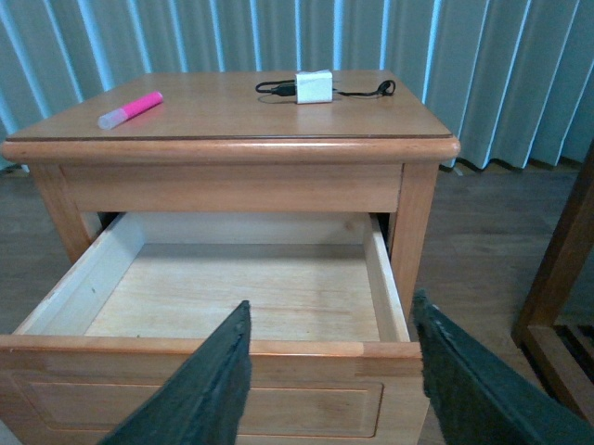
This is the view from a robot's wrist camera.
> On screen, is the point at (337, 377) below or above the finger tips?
below
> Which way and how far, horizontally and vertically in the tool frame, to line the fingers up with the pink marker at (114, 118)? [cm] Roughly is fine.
21 to the left, then 3 down
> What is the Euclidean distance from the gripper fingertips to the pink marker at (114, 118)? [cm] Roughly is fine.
40
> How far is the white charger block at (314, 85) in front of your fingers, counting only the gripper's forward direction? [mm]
431
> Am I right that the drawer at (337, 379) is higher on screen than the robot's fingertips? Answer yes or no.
no
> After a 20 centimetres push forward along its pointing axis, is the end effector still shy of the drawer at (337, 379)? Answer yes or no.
no
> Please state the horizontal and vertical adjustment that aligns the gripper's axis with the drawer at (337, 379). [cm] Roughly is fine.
2 to the right, then 16 down
